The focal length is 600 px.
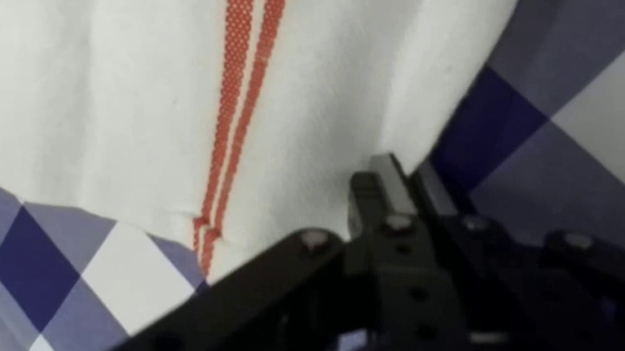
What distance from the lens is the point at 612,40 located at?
0.482 ft

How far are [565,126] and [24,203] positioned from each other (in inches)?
8.53

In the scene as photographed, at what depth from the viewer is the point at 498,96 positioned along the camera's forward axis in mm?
162

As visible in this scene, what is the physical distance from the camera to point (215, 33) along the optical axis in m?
0.187

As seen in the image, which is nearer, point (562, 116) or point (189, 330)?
point (189, 330)

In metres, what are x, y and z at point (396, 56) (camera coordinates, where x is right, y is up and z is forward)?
(0.023, 0.033, 0.163)

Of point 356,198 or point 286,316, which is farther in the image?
point 356,198

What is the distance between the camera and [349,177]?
176mm

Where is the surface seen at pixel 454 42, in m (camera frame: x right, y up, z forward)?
(0.037, 0.035, 0.155)

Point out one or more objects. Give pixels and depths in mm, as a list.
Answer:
- cloth (337, 41): 163 mm

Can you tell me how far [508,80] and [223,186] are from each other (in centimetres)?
9.2

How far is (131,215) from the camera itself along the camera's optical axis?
8.92 inches

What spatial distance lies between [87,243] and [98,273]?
0.013 meters

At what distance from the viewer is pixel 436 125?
163mm

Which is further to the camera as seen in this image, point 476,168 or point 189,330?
point 476,168

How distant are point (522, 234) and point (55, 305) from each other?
202 mm

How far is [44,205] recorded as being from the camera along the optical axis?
0.823ft

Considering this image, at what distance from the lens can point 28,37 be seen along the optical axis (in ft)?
0.735
